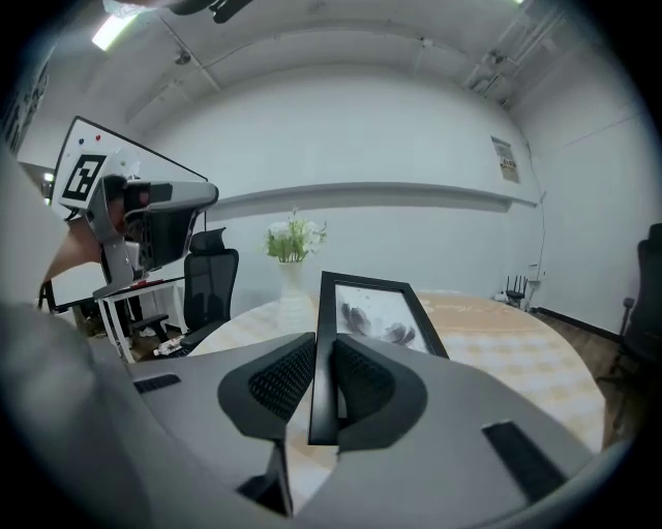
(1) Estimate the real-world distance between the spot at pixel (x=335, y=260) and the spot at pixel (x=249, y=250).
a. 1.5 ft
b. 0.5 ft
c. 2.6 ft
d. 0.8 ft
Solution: c
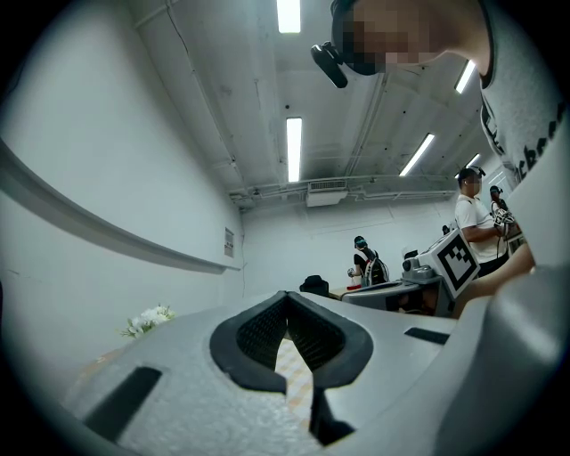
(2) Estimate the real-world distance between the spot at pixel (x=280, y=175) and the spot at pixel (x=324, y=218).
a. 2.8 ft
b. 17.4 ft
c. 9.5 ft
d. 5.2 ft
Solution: d
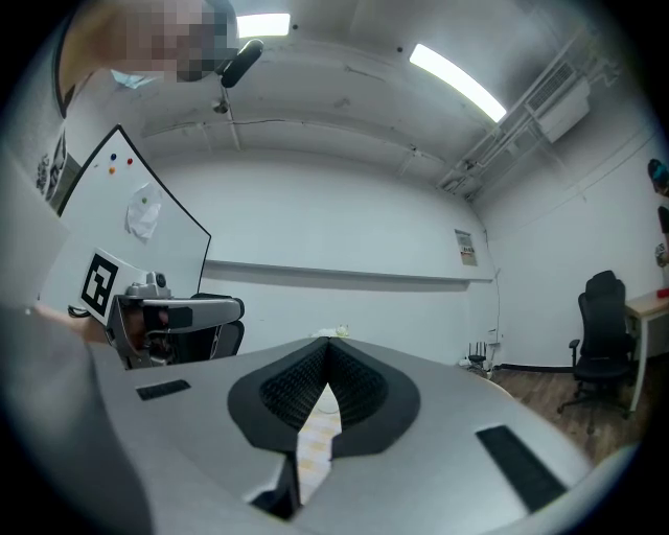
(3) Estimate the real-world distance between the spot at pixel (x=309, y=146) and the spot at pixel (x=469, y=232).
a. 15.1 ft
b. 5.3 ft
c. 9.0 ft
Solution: c
